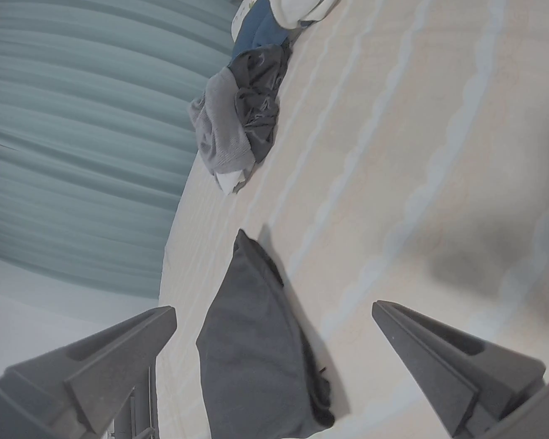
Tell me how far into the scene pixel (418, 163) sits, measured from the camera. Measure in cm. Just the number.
13.0
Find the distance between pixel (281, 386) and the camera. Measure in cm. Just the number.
18.4
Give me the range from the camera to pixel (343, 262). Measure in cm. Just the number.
17.3
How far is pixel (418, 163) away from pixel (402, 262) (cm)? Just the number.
6.8
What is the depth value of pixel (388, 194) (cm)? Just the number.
14.9
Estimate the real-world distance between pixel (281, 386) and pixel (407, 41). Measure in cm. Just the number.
34.3
